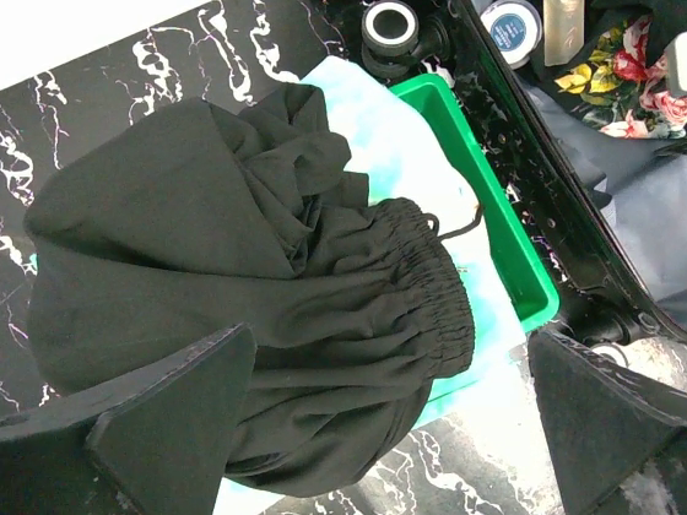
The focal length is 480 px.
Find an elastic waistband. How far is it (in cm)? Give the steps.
Position in the image: (434, 294)
Edges: (402, 198), (462, 371)
Size in the image = √((462 − 402)² + (371 − 198)²) = 183 px
True size ≈ 12.1 cm
Depth = focal length × true size ÷ size in the image = 480 × 12.1 ÷ 183 = 31.7 cm
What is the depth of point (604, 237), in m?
0.371
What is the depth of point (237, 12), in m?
0.480
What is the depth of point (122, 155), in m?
0.209
